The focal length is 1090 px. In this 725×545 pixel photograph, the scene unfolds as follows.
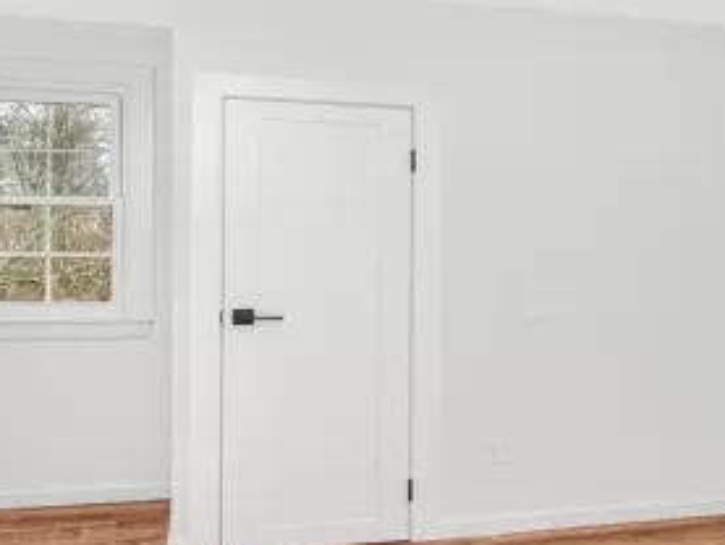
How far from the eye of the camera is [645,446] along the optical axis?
493 centimetres

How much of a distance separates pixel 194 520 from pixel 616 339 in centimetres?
195

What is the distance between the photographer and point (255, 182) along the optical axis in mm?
4644

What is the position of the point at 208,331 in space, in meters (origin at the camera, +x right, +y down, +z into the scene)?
(-0.59, 0.24, 4.61)

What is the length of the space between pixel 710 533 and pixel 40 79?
3835 mm

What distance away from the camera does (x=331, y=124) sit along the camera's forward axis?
15.4 ft

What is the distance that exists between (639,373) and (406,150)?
1.47 metres

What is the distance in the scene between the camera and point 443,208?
478 cm

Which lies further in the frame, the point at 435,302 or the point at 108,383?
the point at 108,383

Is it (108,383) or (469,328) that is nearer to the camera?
(469,328)

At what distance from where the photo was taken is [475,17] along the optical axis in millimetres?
4803

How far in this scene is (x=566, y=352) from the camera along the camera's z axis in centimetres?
487

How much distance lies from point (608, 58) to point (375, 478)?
2.14 m

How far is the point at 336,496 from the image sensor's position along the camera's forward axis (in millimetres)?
4715

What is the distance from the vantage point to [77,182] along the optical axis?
5823 mm

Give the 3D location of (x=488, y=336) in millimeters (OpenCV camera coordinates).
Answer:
(558, 283, 4819)

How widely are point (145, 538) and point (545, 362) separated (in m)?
1.88

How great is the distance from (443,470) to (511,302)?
79 cm

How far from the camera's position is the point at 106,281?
230 inches

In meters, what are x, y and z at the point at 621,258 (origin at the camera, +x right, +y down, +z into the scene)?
(1.18, -0.07, 4.90)

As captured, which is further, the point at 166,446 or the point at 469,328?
the point at 166,446
